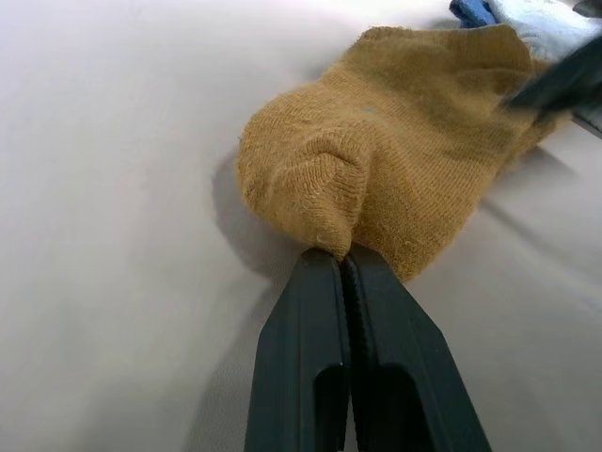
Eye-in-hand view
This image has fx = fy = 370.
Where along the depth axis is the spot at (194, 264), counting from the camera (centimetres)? 9.8 cm
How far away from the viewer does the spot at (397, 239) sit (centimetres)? 9.8 cm
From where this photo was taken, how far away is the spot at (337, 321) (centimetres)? 6.5 cm
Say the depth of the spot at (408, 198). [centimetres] 10.2 cm
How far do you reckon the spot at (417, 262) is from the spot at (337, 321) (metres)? 0.042 m
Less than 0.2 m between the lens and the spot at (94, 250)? yes
